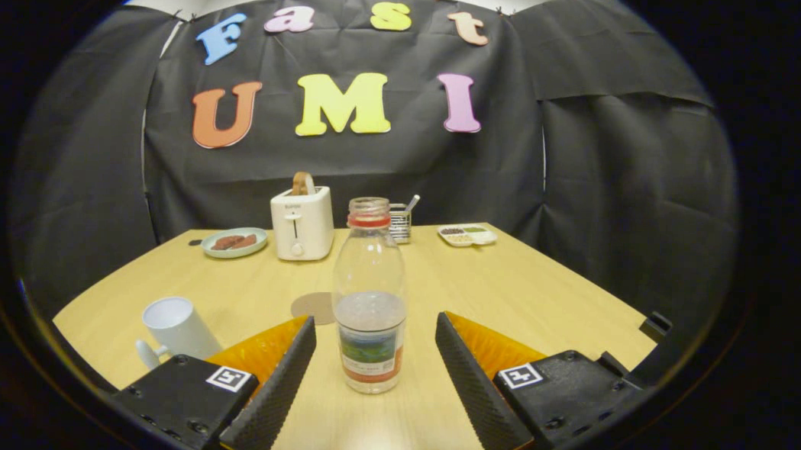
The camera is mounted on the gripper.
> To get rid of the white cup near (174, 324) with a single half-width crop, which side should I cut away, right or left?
left
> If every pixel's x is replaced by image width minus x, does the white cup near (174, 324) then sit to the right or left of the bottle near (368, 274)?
right
